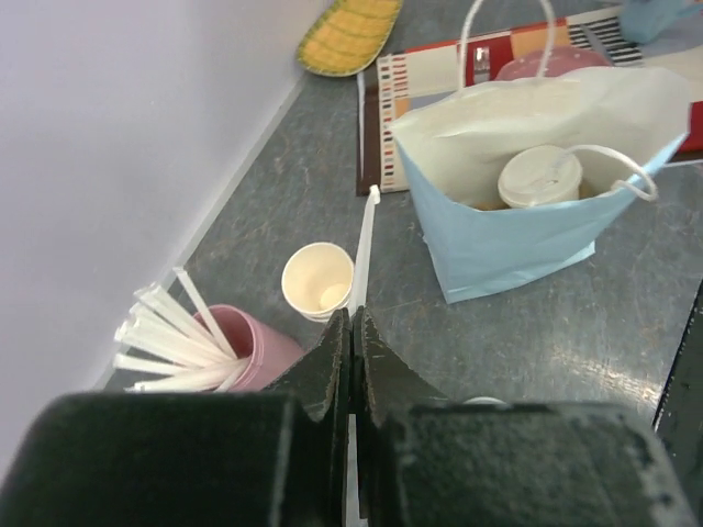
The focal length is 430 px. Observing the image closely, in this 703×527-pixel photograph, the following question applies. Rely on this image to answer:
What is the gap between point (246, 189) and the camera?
77.1cm

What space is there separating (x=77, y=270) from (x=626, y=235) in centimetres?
76.8

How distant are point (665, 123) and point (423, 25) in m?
0.573

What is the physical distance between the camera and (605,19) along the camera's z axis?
0.708 metres

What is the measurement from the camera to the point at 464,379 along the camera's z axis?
1.829ft

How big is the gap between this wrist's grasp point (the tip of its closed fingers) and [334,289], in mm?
455

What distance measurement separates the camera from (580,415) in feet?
0.107

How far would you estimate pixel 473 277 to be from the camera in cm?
50.1

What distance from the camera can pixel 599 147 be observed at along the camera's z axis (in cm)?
44.1

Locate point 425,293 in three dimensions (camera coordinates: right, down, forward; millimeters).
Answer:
(97, 41, 614)

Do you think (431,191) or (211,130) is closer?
(431,191)

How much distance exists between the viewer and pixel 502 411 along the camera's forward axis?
0.108 ft

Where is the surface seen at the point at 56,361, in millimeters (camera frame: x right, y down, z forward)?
(-451, 145, 638)

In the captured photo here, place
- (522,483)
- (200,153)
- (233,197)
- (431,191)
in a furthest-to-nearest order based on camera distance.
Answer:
(233,197) → (200,153) → (431,191) → (522,483)

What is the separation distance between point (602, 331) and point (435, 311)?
210 mm

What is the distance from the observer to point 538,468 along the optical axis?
0.030m

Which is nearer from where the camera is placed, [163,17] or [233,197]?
[163,17]

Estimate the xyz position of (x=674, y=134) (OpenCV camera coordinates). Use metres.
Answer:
(0.260, -0.107, 0.349)

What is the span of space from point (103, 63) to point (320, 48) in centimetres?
42.0

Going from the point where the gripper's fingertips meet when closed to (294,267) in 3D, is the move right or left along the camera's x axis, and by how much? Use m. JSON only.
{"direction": "left", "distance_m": 0.075}

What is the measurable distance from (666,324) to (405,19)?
695 mm

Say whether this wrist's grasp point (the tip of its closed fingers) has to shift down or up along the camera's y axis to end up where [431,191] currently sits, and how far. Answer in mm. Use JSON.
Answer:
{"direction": "up", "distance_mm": 82}

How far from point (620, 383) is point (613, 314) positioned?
8.6cm

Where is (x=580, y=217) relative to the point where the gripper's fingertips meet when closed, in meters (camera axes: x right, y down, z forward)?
(0.198, -0.060, 0.227)

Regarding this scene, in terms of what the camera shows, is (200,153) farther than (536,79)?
Yes

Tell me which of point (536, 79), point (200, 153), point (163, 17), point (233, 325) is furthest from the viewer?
point (200, 153)

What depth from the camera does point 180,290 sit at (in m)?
0.724
